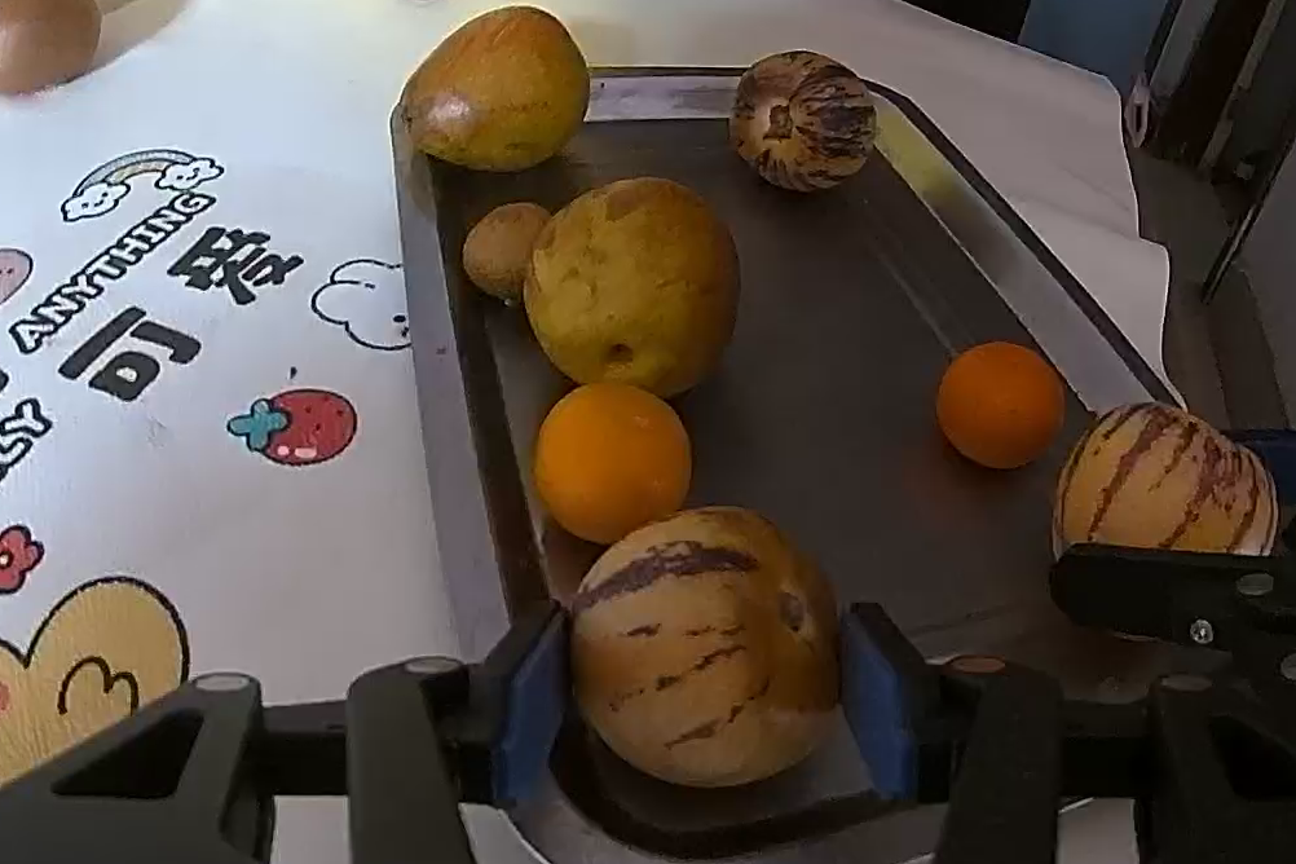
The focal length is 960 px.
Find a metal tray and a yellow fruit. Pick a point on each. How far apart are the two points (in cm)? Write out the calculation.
Metal tray: at (871, 281), depth ≈ 30.0 cm
Yellow fruit: at (705, 630), depth ≈ 13.0 cm
Gap across the image ≈ 8.6 cm
Depth gap = 30.0 - 13.0 = 17.0 cm
Total distance = √(gap across the image² + depth gap²) = √(8.6² + 17.0²) = 19.1 cm
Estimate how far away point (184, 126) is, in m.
0.307
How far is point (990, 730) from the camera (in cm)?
8.5
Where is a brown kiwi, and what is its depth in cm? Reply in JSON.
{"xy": [30, 30], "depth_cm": 28.5}
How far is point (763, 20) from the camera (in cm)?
47.5
